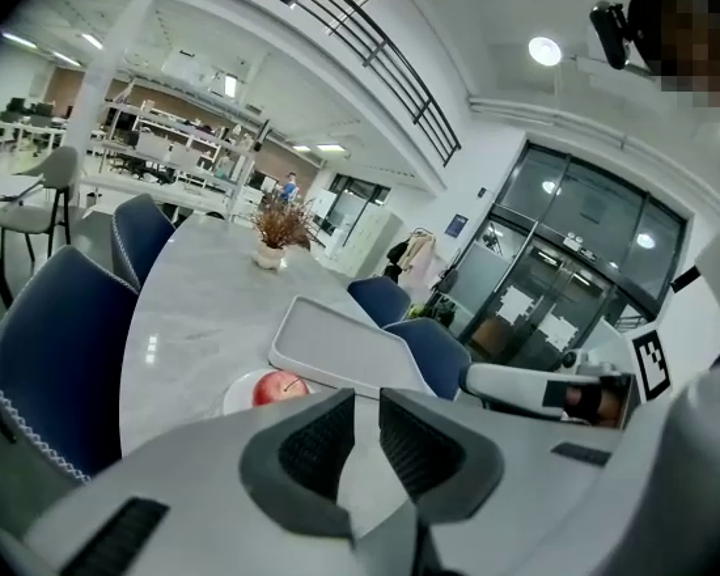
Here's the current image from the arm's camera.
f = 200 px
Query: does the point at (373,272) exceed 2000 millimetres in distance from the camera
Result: yes
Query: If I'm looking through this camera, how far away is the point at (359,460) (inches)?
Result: ~9.8 inches
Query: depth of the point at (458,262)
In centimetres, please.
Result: ~358.8 centimetres
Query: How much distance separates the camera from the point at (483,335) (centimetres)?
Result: ~308.2 centimetres
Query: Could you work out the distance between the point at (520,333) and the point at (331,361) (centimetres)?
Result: ~355.9 centimetres
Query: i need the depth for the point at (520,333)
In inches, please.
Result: ~104.8 inches
